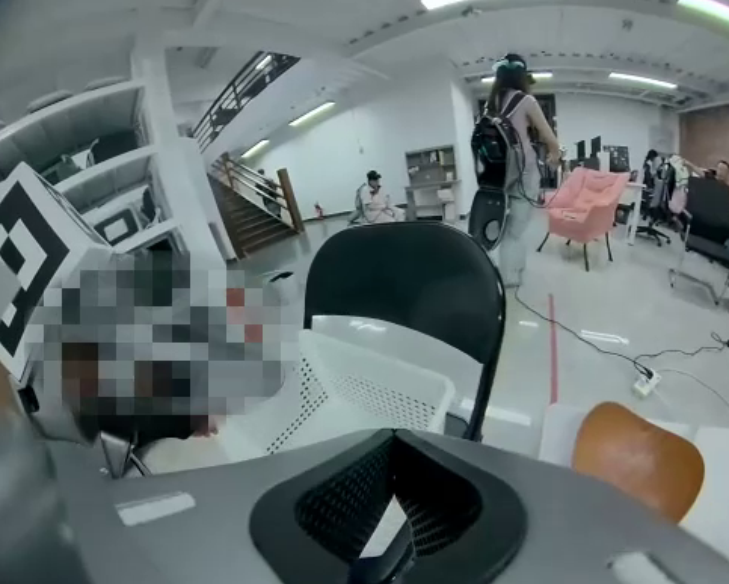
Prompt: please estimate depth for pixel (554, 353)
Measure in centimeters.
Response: approximately 87.9 centimeters

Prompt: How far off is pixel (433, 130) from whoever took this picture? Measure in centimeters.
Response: approximately 327.9 centimeters

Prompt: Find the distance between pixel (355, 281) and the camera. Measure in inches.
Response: approximately 18.0 inches

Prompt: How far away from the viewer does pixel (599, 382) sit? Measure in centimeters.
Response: approximately 64.6 centimeters

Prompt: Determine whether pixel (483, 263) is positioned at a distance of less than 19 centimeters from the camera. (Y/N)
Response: N

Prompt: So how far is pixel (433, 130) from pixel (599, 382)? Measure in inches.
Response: approximately 159.2 inches

